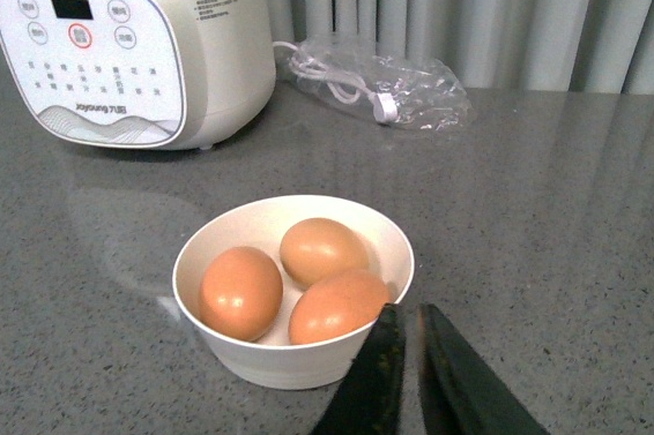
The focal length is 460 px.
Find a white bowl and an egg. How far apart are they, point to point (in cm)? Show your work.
White bowl: at (267, 362), depth ~ 19.3 cm
Egg: at (242, 291), depth ~ 22.2 cm
Difference across the image ~ 3.1 cm
Depth difference = 22.2 - 19.3 = 2.9 cm
Straight-line distance = sqrt(difference across the image**2 + depth difference**2) = sqrt(3.1**2 + 2.9**2) = 4.2 cm
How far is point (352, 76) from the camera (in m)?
0.537
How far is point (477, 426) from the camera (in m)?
0.065
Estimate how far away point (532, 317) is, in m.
0.265
